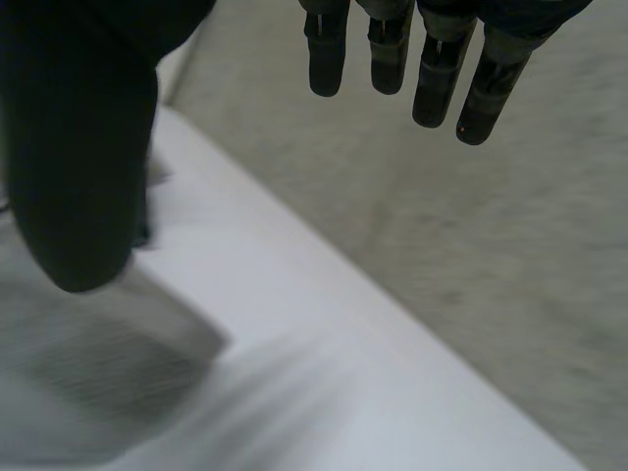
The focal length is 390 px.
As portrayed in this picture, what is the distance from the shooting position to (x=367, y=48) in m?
0.690

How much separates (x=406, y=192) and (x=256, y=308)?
14.18 inches

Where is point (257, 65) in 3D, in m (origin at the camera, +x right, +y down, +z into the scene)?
(-0.111, -0.351, 0.809)

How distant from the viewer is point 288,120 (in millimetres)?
779

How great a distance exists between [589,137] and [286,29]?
56.8 cm

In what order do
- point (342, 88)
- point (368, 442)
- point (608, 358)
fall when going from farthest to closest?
point (342, 88)
point (608, 358)
point (368, 442)

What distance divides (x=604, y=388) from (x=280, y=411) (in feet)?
1.637

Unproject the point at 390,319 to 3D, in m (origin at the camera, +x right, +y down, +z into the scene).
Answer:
(0.126, 0.139, 0.615)

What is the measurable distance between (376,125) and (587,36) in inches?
12.64

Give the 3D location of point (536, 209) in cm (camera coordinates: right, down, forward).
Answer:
(33.8, -3.4, 57.6)

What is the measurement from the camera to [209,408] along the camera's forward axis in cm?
30.2

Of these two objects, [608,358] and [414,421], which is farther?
[608,358]

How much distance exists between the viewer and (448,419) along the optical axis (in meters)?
0.466

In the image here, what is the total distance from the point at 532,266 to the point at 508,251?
0.127ft

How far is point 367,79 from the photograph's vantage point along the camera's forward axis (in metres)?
0.692

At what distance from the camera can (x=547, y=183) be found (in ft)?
1.859

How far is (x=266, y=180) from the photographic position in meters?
0.815

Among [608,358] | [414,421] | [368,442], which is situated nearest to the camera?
[368,442]

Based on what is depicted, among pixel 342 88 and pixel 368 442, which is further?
pixel 342 88

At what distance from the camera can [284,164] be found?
0.792 m

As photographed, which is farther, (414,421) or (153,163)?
(153,163)

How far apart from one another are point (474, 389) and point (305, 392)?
0.333 m

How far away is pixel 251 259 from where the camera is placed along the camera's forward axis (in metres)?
0.530
